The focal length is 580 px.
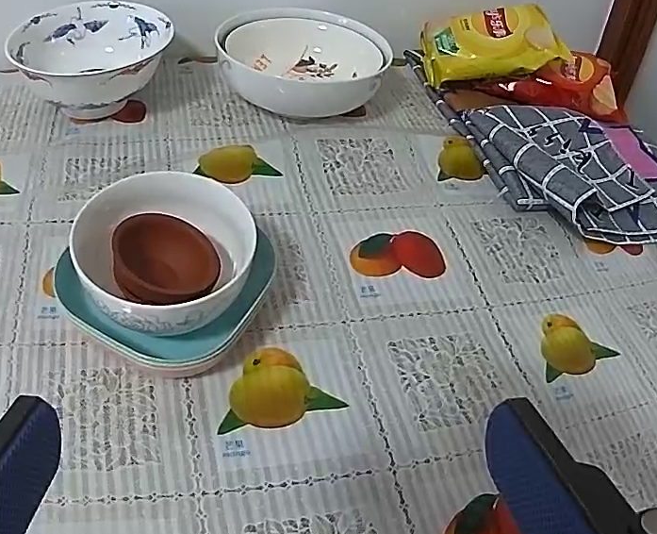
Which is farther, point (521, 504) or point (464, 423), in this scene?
point (464, 423)

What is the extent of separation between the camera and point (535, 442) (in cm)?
10.0

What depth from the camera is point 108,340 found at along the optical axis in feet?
1.12

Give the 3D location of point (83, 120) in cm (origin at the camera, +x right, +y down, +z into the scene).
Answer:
(-25.2, -15.1, 54.9)

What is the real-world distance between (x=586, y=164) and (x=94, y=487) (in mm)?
558

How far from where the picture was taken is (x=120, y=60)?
0.60 metres

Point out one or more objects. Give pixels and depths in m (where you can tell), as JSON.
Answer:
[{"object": "folded checked cloth", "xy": [581, 171]}, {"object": "blue-patterned bowl", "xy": [89, 53], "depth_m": 0.588}, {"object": "stacked white bowl", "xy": [98, 247], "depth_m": 0.358}, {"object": "wide white bowl", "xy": [303, 58], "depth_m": 0.665}, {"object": "yellow snack bag", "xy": [494, 42], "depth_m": 0.641}]

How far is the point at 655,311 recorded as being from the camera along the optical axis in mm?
486

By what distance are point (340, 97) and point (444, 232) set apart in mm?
170

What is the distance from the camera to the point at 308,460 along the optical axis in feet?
1.13

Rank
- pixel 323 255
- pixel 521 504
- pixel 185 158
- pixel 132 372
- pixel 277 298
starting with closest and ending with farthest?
pixel 521 504 < pixel 132 372 < pixel 277 298 < pixel 323 255 < pixel 185 158

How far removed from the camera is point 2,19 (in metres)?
0.56

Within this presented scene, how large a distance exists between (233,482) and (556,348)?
27.2 centimetres

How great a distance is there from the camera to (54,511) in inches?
11.45

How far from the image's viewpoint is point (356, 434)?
0.36m

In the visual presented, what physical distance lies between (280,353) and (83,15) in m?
0.46

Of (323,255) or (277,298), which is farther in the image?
(323,255)

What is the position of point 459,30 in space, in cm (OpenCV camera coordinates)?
(16.5, -28.6, 65.8)
